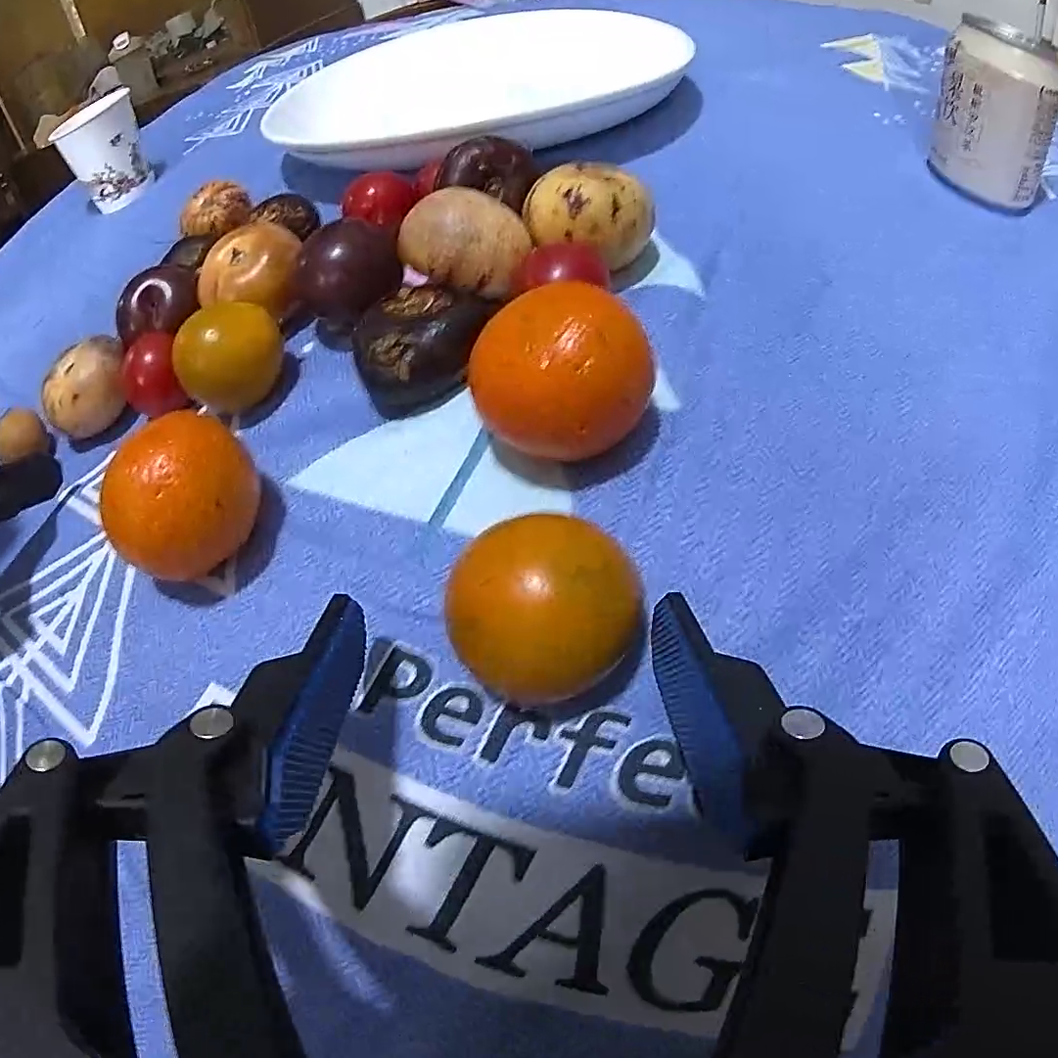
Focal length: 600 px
[request] To increase the gap between the paper cup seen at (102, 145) and the small orange seen at (542, 591) by moving only the paper cup, do I sweep it left or right in the image?
[reply] Left
[request] With one ping from a sonar on the camera, would it pick up the echo off the small orange seen at (542, 591) before the one off the paper cup?
[reply] Yes
[request] Which would survive longer if the image were gradually cropped from the left: the paper cup or the small orange seen at (542, 591)?
[reply] The small orange
[request] Suppose the lens is sharp at the distance of the small orange seen at (542, 591). Is the paper cup blurry from being behind the focus or in front of the focus?
[reply] Behind the focus
